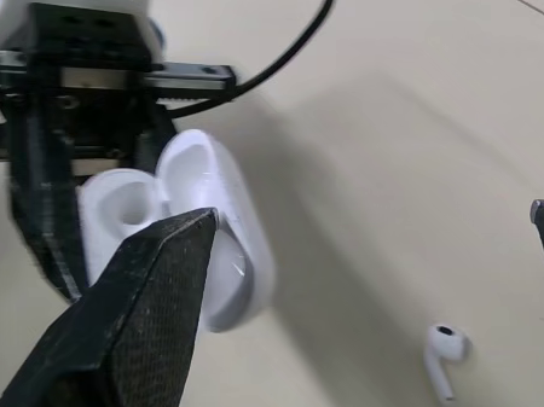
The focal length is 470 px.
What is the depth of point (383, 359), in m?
0.20
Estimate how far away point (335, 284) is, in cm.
22.2
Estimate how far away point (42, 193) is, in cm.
11.9
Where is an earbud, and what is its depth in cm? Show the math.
Location: (447, 343)
Edge pixels: (434, 389), (451, 328)
Apparent span = √((451 − 434)² + (389 − 328)²) = 63 px
Real span ≈ 2.5 cm
Distance = focal length × real span / apparent span = 470 × 2.5 / 63 = 18.7 cm
